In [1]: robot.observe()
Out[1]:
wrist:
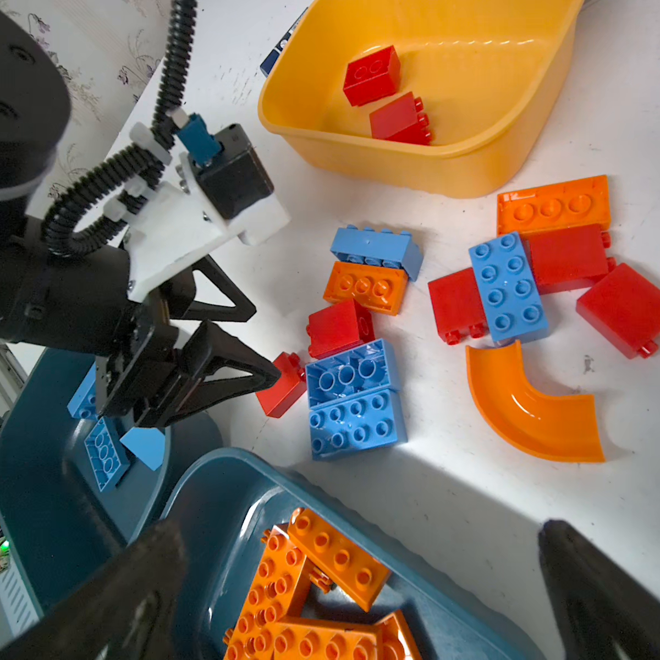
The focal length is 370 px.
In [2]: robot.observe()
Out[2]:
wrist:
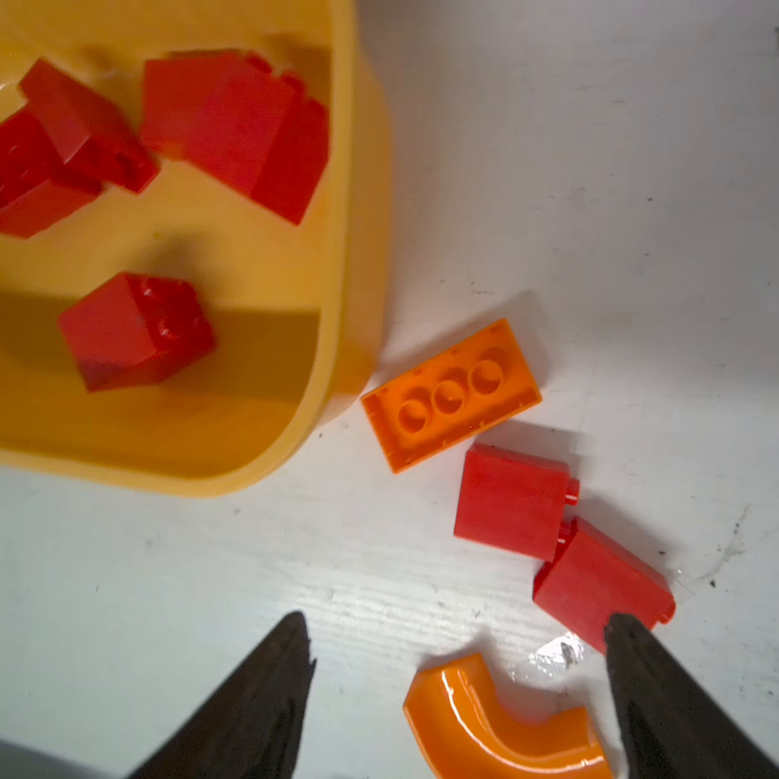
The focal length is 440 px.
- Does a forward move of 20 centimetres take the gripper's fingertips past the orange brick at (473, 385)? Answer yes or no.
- yes
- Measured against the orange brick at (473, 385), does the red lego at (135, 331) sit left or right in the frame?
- left
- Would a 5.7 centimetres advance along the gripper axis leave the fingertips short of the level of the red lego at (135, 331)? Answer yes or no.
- yes
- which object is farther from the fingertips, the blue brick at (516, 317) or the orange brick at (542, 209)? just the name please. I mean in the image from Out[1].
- the orange brick
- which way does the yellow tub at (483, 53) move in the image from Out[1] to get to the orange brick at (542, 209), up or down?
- down
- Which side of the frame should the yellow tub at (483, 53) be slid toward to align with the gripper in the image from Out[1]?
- left
